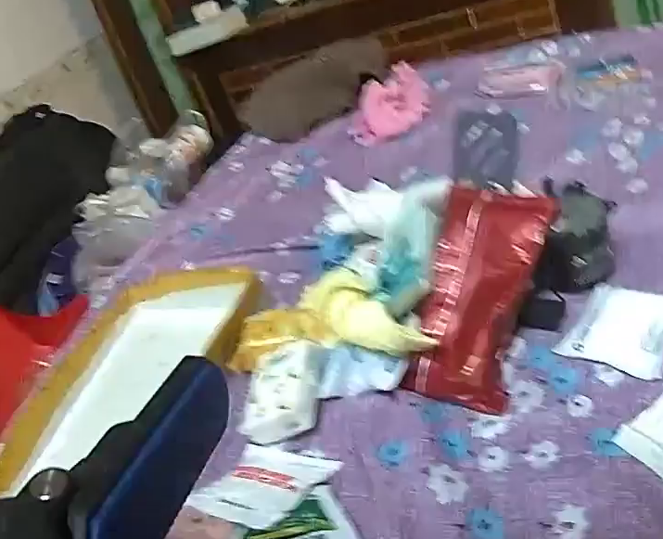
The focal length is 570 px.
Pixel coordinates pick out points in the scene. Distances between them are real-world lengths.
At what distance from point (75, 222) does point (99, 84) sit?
2.464 ft

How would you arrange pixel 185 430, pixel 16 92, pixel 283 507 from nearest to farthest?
pixel 185 430 → pixel 283 507 → pixel 16 92

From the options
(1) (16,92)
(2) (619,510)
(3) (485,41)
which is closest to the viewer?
(2) (619,510)

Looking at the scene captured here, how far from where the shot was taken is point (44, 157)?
148.5cm

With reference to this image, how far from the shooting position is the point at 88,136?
1.623 m

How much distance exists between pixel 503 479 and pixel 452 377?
7.4 cm

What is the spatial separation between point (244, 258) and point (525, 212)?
13.66 inches

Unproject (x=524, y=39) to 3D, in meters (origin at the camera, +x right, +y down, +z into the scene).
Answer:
(0.470, -0.577, 1.292)

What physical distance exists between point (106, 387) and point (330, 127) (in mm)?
529

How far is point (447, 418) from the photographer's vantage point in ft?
1.181

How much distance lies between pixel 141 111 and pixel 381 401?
1725 mm

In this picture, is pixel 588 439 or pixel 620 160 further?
pixel 620 160

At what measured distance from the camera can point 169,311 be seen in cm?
56.3

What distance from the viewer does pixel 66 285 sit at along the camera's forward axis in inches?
48.15

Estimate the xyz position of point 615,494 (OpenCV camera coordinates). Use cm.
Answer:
(14.5, 12.8, 26.6)

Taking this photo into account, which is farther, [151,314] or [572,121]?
[572,121]

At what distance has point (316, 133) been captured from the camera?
862 mm

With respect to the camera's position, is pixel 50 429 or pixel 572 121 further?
pixel 572 121

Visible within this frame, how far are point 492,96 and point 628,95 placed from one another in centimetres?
20.3

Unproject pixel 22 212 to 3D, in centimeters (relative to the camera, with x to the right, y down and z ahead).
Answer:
(-84.8, -12.0, 138.6)

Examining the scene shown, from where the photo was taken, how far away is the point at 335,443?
376 mm

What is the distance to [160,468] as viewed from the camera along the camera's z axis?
0.089 meters

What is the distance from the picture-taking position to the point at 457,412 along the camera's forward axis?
361 mm
